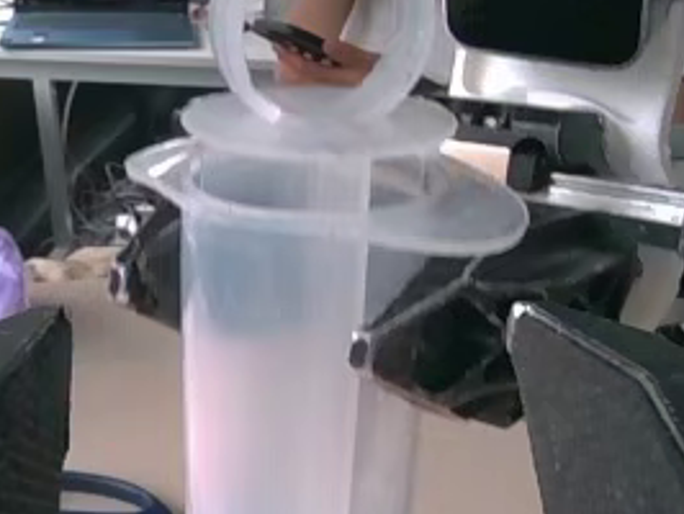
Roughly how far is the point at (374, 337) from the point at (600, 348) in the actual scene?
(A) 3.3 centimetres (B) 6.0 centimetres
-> (B)
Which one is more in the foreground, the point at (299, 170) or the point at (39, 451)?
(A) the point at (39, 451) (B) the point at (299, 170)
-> (A)
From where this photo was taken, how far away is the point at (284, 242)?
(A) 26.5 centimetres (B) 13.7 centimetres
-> (B)
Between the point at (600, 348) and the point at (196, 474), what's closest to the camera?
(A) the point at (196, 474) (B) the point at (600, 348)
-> (B)
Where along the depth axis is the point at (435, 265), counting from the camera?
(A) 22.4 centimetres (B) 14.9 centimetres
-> (B)
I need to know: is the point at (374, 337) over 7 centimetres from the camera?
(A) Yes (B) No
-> (A)
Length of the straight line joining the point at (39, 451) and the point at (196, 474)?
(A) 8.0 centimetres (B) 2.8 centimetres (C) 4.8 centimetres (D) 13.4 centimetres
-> (A)
